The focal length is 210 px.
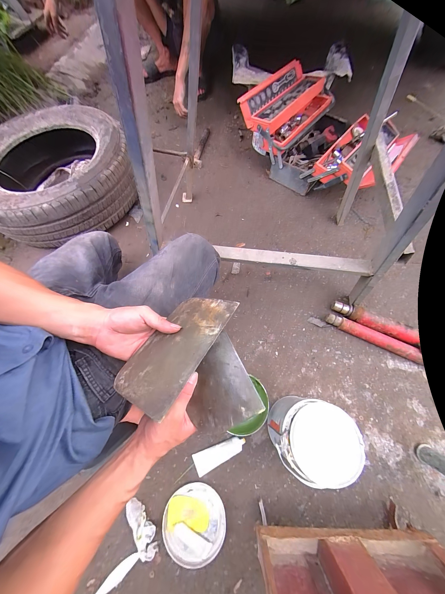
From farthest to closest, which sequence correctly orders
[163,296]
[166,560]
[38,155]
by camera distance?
[38,155] → [166,560] → [163,296]

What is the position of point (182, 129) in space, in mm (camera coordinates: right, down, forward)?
(-227, -964, 1195)

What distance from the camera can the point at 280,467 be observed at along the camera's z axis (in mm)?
566

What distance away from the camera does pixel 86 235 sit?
0.621 meters

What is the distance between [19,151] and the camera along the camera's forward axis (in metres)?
0.948

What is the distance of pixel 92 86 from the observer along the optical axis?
1265mm

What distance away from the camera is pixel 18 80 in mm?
1052

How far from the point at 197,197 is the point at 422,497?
48.45 inches

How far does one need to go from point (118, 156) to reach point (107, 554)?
117.6 centimetres

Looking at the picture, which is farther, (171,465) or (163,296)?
(171,465)

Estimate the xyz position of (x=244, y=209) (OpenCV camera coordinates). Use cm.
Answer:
(10.1, -39.6, 93.8)

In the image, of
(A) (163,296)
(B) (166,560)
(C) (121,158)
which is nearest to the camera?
(A) (163,296)

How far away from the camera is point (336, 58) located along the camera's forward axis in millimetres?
1098

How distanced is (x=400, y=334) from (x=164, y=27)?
1.832 metres

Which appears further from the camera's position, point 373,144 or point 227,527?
point 373,144

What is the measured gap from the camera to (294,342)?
706 mm

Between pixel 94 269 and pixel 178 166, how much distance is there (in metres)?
0.811

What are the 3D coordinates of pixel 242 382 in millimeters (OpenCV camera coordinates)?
(29, 122, 298)

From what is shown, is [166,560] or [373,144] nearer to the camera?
[166,560]

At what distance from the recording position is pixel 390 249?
0.454 m

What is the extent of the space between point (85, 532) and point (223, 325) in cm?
28.4

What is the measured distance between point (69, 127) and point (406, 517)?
171.7 cm

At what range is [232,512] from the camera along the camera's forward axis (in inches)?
21.20
